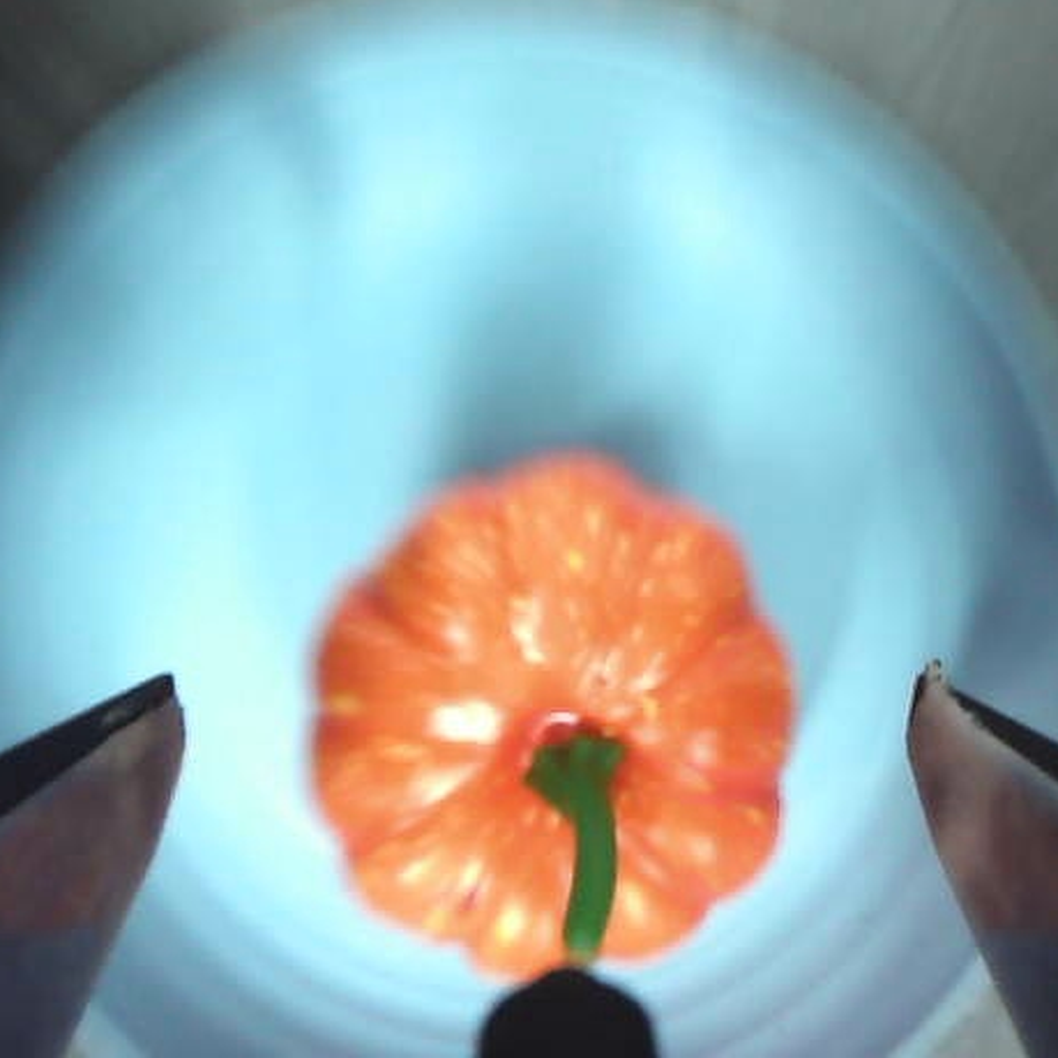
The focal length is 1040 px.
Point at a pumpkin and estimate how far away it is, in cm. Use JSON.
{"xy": [549, 741], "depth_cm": 14.3}
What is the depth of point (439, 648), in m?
0.144
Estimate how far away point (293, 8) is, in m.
0.207
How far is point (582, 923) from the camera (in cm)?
12.9
